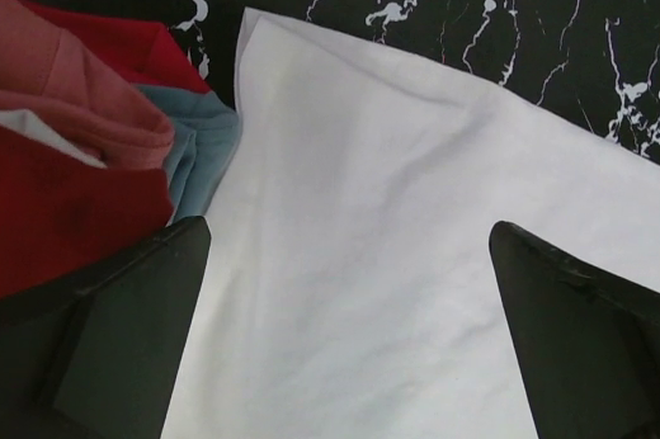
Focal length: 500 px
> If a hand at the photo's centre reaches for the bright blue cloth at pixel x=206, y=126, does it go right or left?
left
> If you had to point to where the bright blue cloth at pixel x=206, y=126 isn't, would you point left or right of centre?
right
